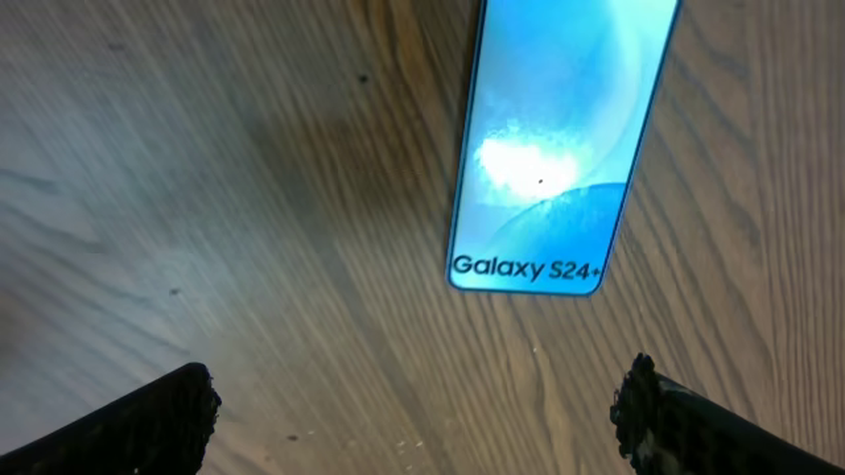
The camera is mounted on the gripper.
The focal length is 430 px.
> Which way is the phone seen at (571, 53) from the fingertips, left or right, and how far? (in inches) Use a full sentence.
I need to move sideways to line up with the phone seen at (571, 53), and the move is 2.2 inches to the right.
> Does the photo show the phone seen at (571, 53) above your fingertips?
Yes.
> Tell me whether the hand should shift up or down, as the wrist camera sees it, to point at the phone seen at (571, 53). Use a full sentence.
For pointing at the phone seen at (571, 53), the required shift in the wrist image is up.
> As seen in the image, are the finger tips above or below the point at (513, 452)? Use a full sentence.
In the image, the finger tips are above the point at (513, 452).
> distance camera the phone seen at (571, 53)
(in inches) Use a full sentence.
Relative to the camera, the phone seen at (571, 53) sits at a depth of 6.4 inches.
